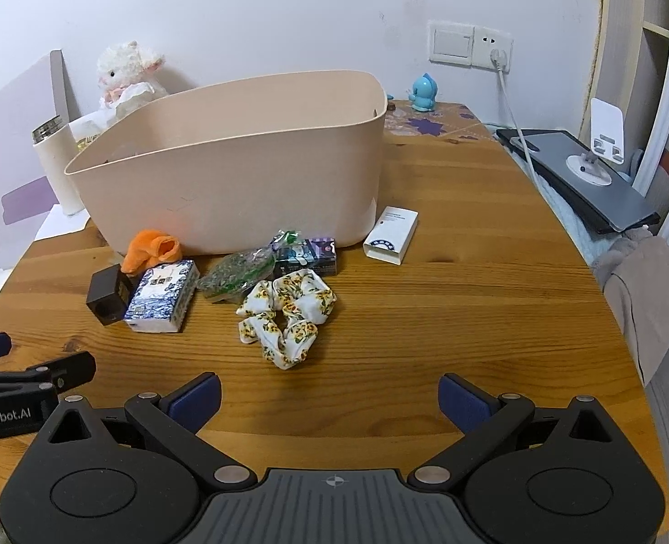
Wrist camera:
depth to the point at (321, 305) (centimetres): 23
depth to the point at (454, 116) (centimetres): 54
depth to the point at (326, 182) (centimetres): 24
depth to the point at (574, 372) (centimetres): 20
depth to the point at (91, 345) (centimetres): 24
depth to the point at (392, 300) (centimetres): 26
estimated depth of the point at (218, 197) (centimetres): 25
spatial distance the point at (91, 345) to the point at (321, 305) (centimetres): 21
